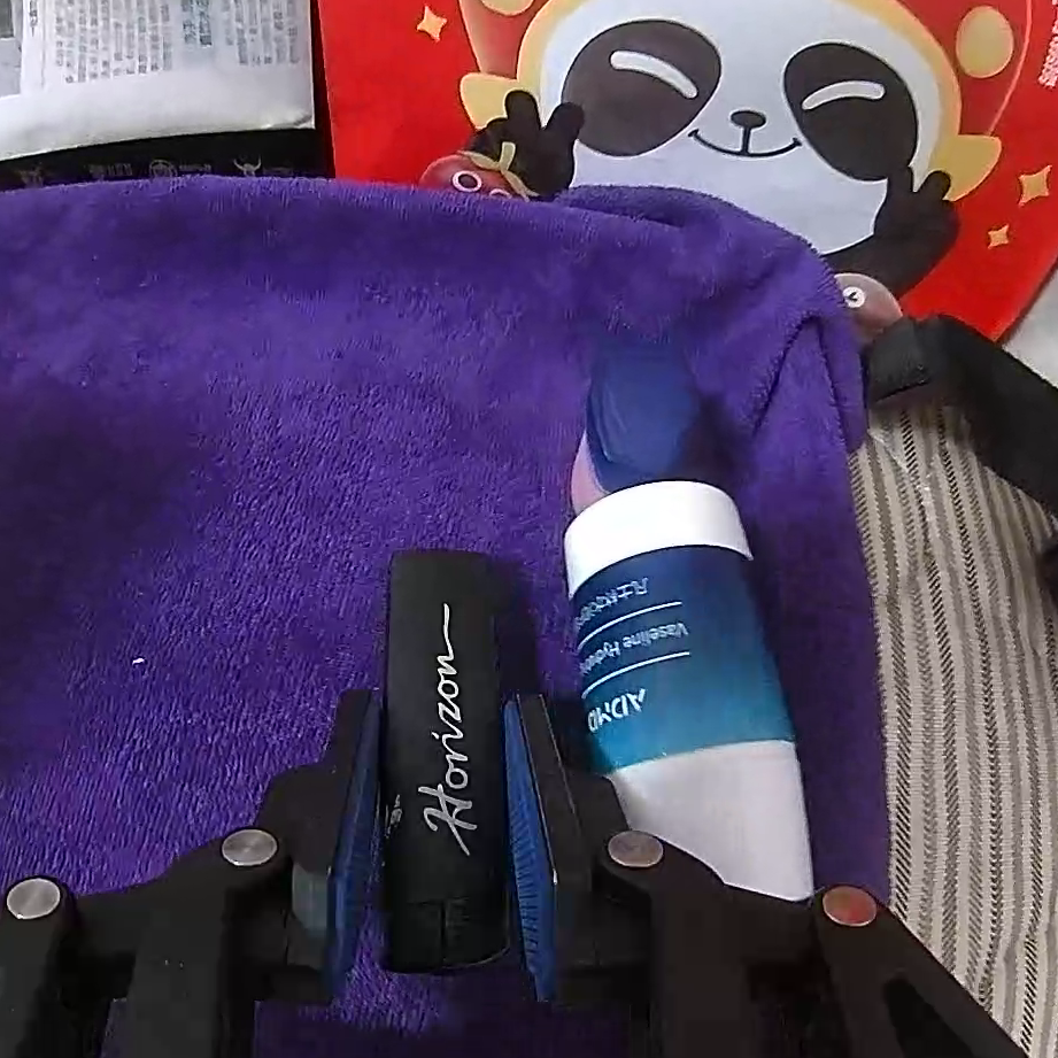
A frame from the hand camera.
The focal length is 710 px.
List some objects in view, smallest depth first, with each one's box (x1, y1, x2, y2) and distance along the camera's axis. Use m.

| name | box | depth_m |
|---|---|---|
| white and blue bottle | [565, 343, 813, 899] | 0.100 |
| dark blue oval object | [585, 338, 704, 492] | 0.133 |

